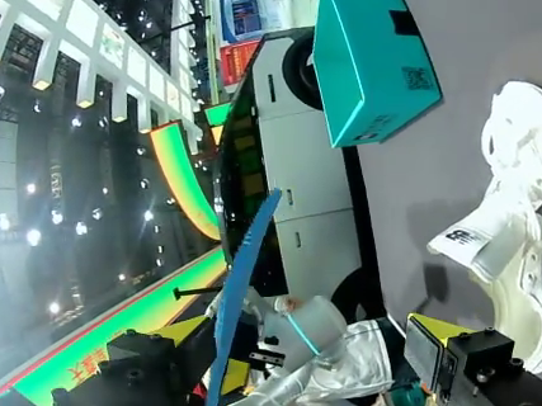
The spot at (x=307, y=189) appears at a camera distance of 264 centimeters.
Comparing the spot at (x=433, y=15) with the spot at (x=230, y=79), the object at greater depth is the spot at (x=230, y=79).
Measured point to point, the spot at (x=307, y=189) and the spot at (x=396, y=401) are 223 centimeters apart.
